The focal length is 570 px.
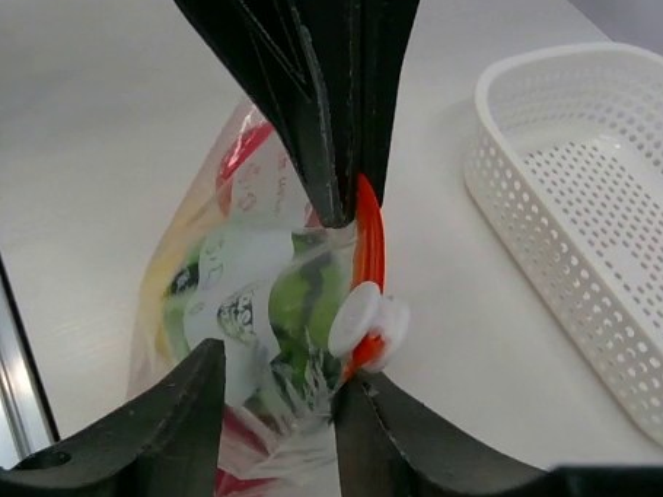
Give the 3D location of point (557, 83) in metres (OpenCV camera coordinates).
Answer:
(0.203, -0.149, 0.535)

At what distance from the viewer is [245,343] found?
160 millimetres

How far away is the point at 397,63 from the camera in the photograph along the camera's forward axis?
129 mm

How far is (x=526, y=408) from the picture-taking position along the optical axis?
0.40m

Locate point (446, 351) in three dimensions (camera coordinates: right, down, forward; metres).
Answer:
(0.082, 0.075, 0.416)

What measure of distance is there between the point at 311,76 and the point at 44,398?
30.5 cm

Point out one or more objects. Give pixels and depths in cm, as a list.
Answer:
- white slider (369, 321): 11.6 cm

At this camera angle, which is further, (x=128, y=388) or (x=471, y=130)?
(x=471, y=130)

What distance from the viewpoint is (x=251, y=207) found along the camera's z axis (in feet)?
0.64

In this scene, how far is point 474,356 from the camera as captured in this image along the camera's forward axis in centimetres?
41.9

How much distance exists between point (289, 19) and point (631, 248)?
1.545ft

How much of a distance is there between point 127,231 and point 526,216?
0.970 feet

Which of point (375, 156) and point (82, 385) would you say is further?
point (82, 385)

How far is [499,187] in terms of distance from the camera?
1.496 ft

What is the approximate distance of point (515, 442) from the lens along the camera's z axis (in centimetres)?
38.8

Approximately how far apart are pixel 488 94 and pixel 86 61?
0.35 m

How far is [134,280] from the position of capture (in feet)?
1.29

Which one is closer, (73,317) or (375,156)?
(375,156)
